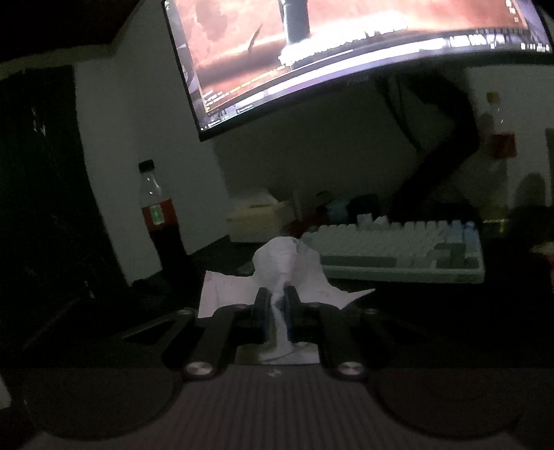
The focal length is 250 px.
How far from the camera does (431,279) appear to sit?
266mm

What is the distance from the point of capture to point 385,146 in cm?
51.4

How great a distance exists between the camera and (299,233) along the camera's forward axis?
545 mm

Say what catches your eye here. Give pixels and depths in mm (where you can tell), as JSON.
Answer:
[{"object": "beige box", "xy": [255, 214], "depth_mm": 567}, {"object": "lit curved monitor", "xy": [346, 51], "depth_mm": 262}, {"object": "cola bottle", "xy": [161, 221], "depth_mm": 428}, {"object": "pale keyboard", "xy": [398, 248], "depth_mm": 328}, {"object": "bunched tissue", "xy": [283, 263]}]

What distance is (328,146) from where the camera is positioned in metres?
0.594

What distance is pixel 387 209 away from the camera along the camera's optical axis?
1.773 ft

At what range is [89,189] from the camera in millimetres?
998

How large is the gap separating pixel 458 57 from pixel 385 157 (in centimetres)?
33.7

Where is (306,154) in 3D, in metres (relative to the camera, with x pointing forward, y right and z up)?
(0.634, 0.081, 0.190)

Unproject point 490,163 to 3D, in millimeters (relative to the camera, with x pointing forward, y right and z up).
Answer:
(384, 449, 137)

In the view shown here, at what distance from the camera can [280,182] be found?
0.708 metres

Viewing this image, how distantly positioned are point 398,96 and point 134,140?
1.057 m

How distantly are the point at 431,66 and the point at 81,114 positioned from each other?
137.3 cm

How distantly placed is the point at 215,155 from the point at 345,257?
60.2 centimetres

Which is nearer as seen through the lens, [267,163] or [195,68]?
[195,68]

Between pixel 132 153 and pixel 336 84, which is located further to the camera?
pixel 132 153

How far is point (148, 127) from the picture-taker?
92.0cm

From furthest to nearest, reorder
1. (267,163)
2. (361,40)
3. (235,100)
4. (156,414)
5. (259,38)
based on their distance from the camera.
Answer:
1. (267,163)
2. (235,100)
3. (259,38)
4. (361,40)
5. (156,414)
